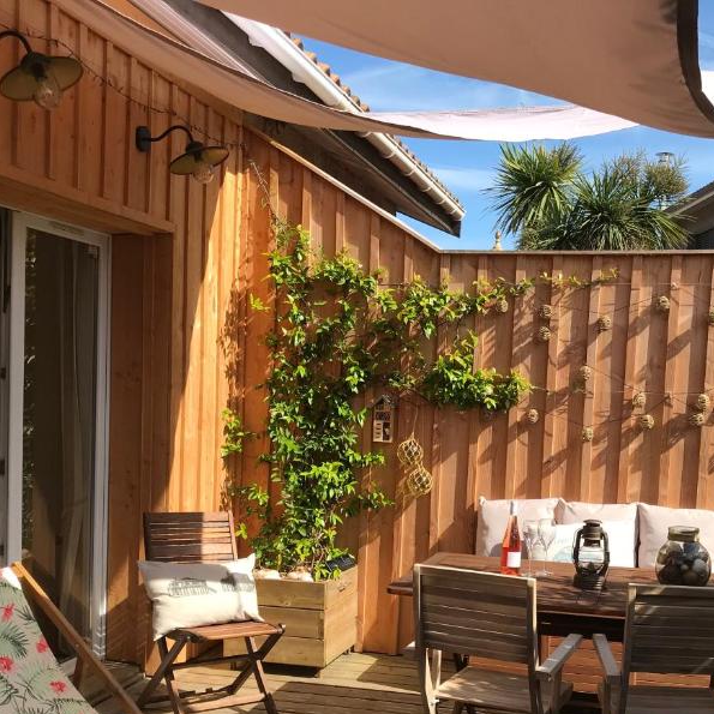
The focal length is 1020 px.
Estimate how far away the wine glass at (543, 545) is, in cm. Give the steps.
Edge pixels: (544, 522), (538, 576)
Actual span ~ 30.3 cm
Apparent span = sqrt((544 - 538)**2 + (576 - 522)**2) = 54 px
Depth = focal length * actual span / apparent span = 1020 * 30.3 / 54 = 572.3 cm
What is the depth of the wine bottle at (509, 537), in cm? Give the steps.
Edge pixels: (513, 500), (508, 574)
Actual span ~ 33.5 cm
Apparent span = sqrt((513 - 508)**2 + (574 - 500)**2) = 74 px
Depth = focal length * actual span / apparent span = 1020 * 33.5 / 74 = 461.8 cm
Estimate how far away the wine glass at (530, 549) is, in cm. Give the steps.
Edge pixels: (529, 522), (528, 575)
Actual span ~ 29.4 cm
Apparent span = sqrt((529 - 528)**2 + (575 - 522)**2) = 53 px
Depth = focal length * actual span / apparent span = 1020 * 29.4 / 53 = 565.8 cm
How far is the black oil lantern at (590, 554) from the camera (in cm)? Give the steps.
Edge pixels: (590, 519), (590, 590)
Actual span ~ 31.1 cm
Apparent span = 590 - 519 = 71 px
Depth = focal length * actual span / apparent span = 1020 * 31.1 / 71 = 446.8 cm
